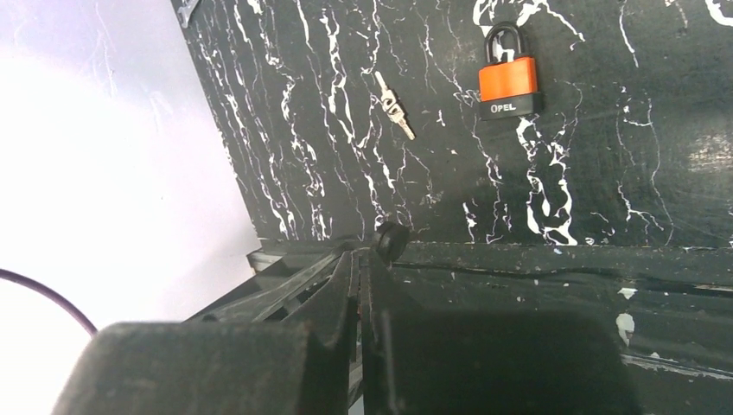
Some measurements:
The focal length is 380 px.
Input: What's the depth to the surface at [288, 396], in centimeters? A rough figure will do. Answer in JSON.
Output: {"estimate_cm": 3}
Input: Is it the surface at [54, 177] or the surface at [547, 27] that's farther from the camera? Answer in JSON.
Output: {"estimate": "surface at [54, 177]"}
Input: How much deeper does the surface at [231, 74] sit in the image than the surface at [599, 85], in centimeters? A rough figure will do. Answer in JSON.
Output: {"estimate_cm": 35}
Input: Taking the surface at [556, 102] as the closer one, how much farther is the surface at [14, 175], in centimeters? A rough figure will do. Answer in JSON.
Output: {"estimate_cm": 28}
